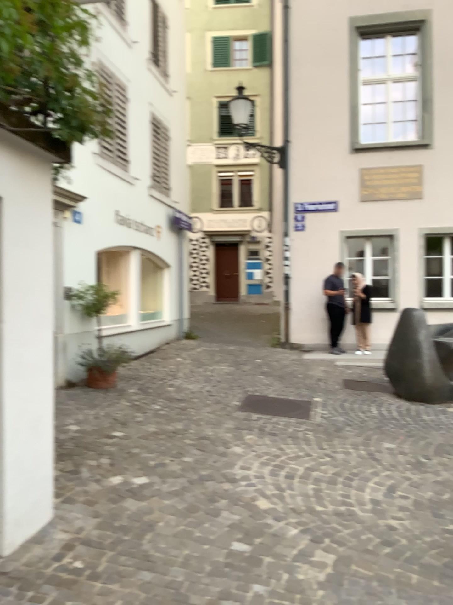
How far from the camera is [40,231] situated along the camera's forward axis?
109 inches

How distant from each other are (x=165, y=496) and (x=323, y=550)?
108 cm

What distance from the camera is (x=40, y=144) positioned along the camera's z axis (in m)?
2.72

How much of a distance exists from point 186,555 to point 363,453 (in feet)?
7.70

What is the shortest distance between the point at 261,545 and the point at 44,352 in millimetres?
1635

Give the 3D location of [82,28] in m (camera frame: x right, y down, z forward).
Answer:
(-0.77, -1.45, 2.67)

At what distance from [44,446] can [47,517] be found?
1.35 feet

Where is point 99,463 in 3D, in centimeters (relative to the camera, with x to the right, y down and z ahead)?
(-97, 122, 377)

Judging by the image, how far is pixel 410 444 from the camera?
486cm

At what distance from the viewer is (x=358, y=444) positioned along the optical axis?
187 inches

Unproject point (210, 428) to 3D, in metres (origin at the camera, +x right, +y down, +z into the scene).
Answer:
(-0.17, 1.23, 4.84)

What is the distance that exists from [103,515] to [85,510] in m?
0.13

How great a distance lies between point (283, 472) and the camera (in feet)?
12.8

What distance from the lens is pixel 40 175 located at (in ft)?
9.06

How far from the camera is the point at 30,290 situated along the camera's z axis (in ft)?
8.87

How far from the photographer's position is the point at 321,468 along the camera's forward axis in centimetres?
409

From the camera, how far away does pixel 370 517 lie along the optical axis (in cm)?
332
